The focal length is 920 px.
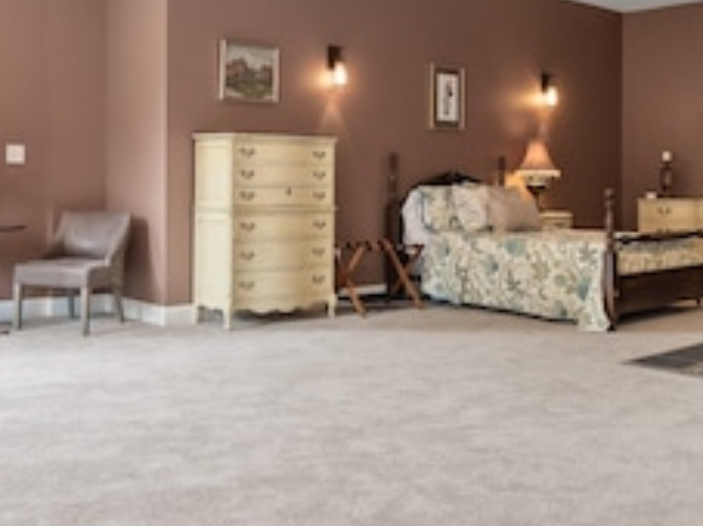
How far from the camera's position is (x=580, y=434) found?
12.0 ft

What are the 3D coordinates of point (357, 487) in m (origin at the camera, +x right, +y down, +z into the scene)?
(0.01, 0.71, 3.04)

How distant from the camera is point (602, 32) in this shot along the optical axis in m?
9.53

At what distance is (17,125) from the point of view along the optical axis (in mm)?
6272

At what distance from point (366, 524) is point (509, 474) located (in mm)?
660

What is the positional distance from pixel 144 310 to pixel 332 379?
2247mm

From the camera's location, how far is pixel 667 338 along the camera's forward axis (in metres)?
5.76

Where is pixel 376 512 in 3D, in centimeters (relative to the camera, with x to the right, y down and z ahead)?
(7, 73, 282)

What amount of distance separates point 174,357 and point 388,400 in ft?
4.86

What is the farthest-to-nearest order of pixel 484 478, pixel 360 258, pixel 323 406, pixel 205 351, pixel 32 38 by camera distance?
pixel 360 258 → pixel 32 38 → pixel 205 351 → pixel 323 406 → pixel 484 478

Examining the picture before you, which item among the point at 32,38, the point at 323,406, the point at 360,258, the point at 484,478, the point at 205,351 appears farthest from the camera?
the point at 360,258

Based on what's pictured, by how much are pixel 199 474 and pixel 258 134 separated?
140 inches

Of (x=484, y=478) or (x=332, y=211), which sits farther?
(x=332, y=211)

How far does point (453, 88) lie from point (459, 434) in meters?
4.92

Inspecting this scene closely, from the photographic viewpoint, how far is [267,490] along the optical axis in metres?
3.00

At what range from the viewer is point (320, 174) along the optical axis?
6422 mm

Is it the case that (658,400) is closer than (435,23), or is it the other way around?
(658,400)

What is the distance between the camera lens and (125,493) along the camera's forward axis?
2.97 m

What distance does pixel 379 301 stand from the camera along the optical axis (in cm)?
726

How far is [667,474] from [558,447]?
422 millimetres

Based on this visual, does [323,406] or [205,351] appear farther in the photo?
[205,351]

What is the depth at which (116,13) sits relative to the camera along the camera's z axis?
6494 mm

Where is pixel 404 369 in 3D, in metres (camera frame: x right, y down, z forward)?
(0.26, 0.53, 4.81)
